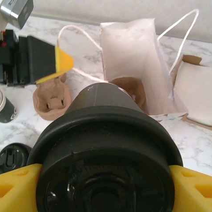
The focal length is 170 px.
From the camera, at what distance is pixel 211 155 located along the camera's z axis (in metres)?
0.496

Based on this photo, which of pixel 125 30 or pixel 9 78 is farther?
pixel 125 30

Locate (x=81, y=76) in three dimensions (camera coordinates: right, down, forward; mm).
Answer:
(-87, -105, 620)

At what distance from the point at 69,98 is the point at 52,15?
1.571 feet

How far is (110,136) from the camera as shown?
0.077m

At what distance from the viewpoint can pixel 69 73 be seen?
627mm

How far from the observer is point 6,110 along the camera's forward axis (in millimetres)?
497

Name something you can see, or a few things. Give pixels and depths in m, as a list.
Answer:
- takeout coffee (108, 150): 0.072 m
- paper bag (130, 48): 0.417 m
- brown carrier (132, 88): 0.541 m

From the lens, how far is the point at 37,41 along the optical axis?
22.3 cm

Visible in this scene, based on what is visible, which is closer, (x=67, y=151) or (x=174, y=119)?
(x=67, y=151)

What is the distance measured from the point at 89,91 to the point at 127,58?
334mm

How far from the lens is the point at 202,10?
1.916ft

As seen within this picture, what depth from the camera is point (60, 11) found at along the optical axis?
738 millimetres

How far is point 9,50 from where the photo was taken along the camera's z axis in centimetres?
20.4

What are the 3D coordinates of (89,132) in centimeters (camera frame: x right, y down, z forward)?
(-0.7, 1.2, 7.9)

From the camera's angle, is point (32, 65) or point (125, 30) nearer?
point (32, 65)

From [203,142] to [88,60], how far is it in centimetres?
47.0

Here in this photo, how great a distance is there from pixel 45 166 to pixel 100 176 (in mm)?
25
